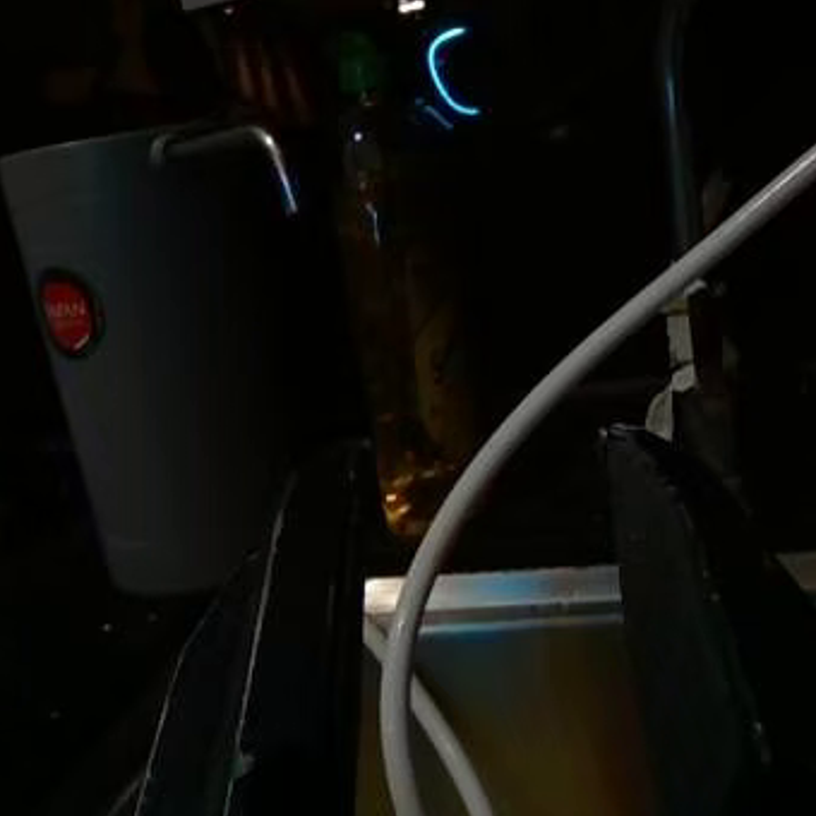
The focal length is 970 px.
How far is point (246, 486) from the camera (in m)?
0.523
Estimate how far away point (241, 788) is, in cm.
6.3
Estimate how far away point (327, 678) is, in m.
0.072
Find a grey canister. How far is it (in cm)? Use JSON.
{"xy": [145, 229], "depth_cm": 47.9}
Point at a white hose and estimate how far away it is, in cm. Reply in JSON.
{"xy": [459, 769], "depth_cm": 39.9}
